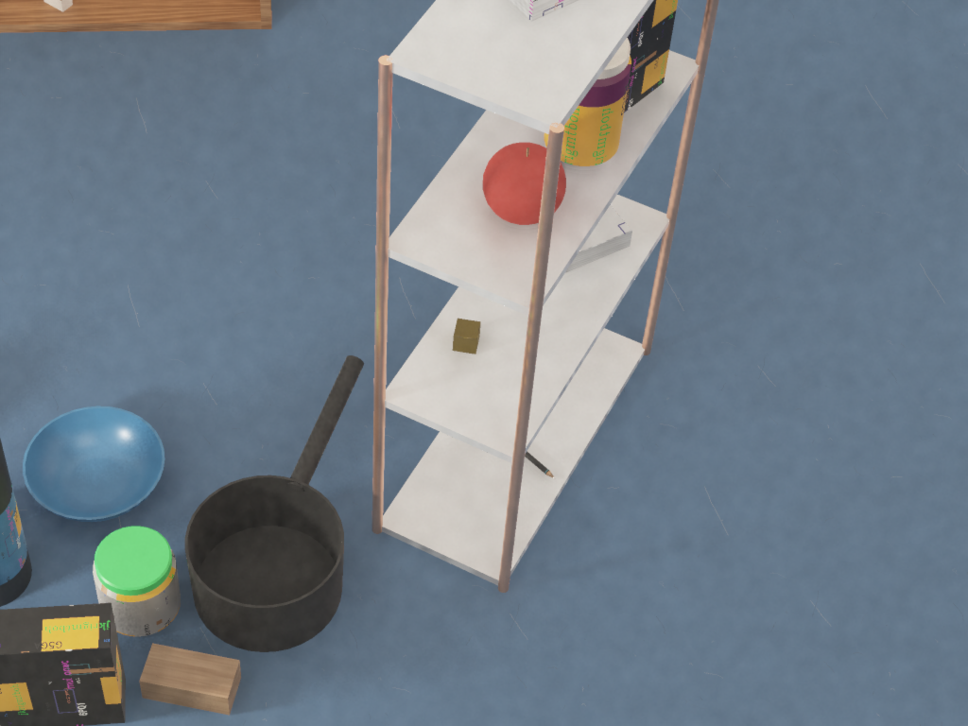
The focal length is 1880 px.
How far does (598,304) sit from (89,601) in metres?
0.646

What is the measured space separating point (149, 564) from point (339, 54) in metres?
0.935

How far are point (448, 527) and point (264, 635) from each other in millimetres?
256

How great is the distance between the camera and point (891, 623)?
2096mm

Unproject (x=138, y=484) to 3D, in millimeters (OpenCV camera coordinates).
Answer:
(-396, 139, 2149)

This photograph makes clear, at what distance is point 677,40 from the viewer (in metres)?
2.694

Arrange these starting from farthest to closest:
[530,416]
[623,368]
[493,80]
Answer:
1. [623,368]
2. [530,416]
3. [493,80]

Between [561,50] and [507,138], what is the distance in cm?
26.9

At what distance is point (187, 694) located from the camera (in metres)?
1.961

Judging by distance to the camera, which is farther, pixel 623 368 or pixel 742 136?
pixel 742 136

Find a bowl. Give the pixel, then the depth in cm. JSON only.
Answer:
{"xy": [94, 463], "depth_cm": 216.8}

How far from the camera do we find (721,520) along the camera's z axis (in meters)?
2.171

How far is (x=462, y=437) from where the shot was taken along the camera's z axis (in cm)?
192.7

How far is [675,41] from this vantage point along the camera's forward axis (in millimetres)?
2693

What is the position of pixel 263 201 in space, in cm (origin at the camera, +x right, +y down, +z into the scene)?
(-28.8, -21.1, 245.0)

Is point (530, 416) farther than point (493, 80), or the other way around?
point (530, 416)

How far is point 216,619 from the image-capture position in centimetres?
200.6

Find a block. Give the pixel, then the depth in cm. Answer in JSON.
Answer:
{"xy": [190, 679], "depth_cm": 196.3}

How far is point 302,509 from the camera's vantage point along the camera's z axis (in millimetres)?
2091
